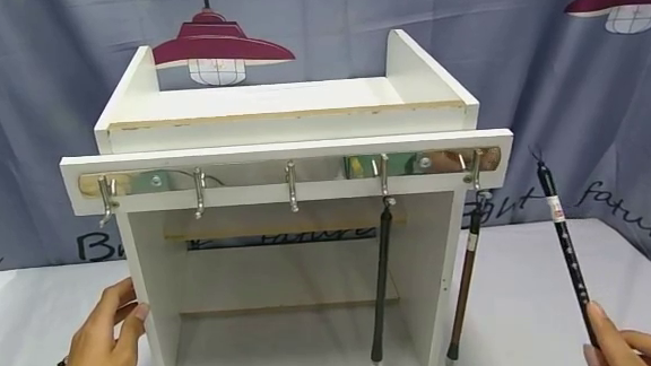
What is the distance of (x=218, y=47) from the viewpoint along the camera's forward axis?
2.178 ft

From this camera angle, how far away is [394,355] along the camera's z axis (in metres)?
0.740

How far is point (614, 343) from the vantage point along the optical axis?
40.8 centimetres

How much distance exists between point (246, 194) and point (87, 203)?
13.8 cm

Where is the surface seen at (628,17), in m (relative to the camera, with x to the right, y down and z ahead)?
(0.409, -0.252, 0.756)

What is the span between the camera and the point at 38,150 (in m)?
0.708

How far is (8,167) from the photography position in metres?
0.708

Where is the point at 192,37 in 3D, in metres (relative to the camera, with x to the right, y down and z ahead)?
(-0.169, -0.206, 0.653)

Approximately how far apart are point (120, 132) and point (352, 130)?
0.195 meters

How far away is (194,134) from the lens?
0.437 m

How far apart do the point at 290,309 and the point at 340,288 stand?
0.079m

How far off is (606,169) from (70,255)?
882 millimetres

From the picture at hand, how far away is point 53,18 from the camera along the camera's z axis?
0.599m

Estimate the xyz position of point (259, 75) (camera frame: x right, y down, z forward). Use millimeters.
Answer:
(-87, -159, 698)

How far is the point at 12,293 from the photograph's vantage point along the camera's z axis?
795mm

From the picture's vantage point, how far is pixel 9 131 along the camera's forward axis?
67.5cm
